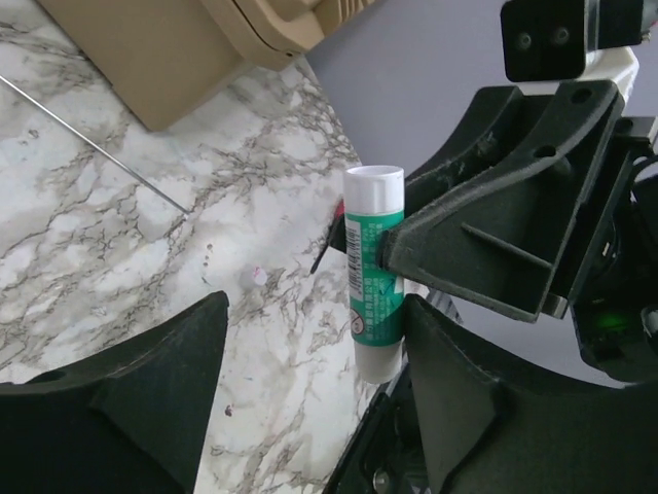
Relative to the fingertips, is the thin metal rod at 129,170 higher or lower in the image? Higher.
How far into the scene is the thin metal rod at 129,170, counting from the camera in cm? 35.9 cm.
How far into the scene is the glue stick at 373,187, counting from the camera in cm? 12.1 cm.
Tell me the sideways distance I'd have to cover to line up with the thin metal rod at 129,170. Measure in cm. 17.5 cm to the left.
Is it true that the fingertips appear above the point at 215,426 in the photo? Yes.
